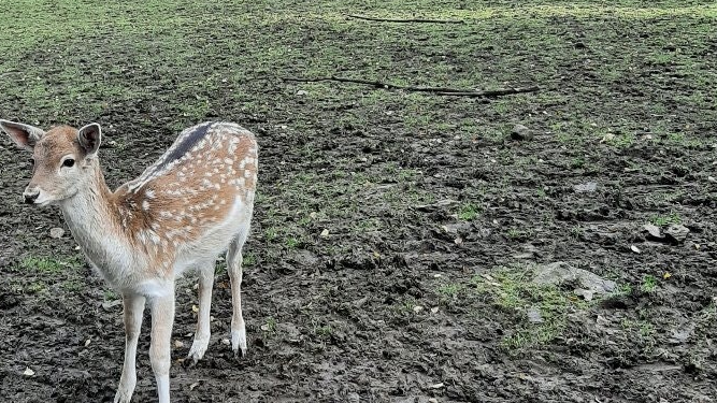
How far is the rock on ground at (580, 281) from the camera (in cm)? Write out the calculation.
Opposite edges: (532, 268), (614, 294)
Physical span: about 36.2 cm
Span in the image = sqrt((614 - 532)^2 + (294 - 268)^2) = 86 px
Focal length: about 830 px
Depth = focal length * physical span / span in the image = 830 * 36.2 / 86 = 349.4 cm
